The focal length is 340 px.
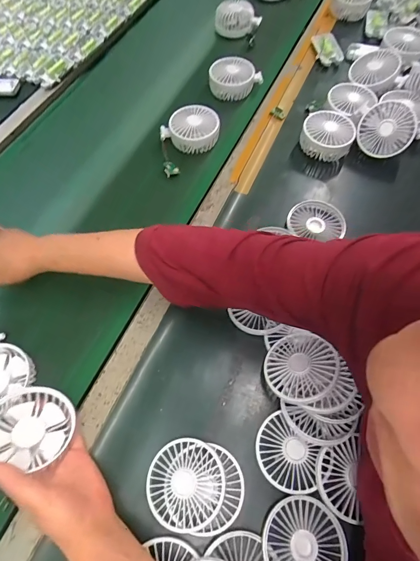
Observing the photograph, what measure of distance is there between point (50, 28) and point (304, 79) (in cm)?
60.0

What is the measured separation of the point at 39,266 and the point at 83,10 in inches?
28.76

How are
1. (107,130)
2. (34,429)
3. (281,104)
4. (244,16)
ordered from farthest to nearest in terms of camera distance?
(107,130)
(244,16)
(281,104)
(34,429)

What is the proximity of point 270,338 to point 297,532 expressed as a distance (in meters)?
0.212

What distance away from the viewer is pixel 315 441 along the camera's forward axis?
1.249 feet

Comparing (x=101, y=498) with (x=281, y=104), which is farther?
(x=281, y=104)

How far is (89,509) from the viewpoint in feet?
1.079

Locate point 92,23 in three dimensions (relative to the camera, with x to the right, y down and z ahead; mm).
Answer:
(-271, -591, 783)

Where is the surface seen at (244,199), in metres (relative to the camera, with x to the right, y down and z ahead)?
(0.057, -0.134, 0.566)

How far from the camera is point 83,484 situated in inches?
13.84

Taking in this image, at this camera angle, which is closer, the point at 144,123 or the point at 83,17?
the point at 83,17

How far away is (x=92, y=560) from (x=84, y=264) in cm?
30.3

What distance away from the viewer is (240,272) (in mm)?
355

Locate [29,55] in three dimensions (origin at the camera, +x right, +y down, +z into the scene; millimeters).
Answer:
(-393, -490, 740)

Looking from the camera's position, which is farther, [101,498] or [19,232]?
[19,232]

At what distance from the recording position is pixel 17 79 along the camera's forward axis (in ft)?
2.317

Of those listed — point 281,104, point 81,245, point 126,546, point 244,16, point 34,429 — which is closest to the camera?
point 126,546

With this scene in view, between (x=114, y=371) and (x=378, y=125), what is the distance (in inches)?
21.94

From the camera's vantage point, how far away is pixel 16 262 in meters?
0.439

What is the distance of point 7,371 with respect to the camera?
1.421 ft

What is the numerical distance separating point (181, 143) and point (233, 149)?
0.306ft

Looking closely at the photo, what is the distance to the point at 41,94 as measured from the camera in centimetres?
69.9

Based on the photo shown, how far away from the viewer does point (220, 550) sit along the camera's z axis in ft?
1.170
